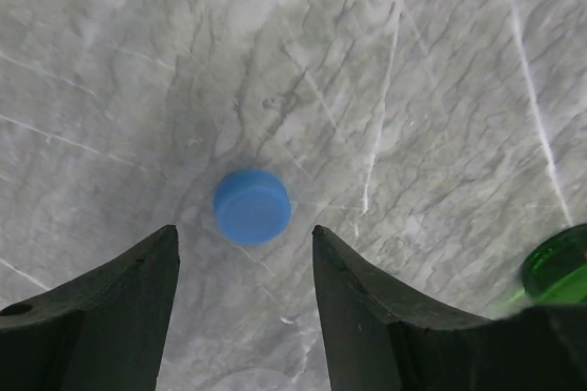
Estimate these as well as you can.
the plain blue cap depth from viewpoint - 16.9 centimetres
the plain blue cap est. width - 3.2 centimetres
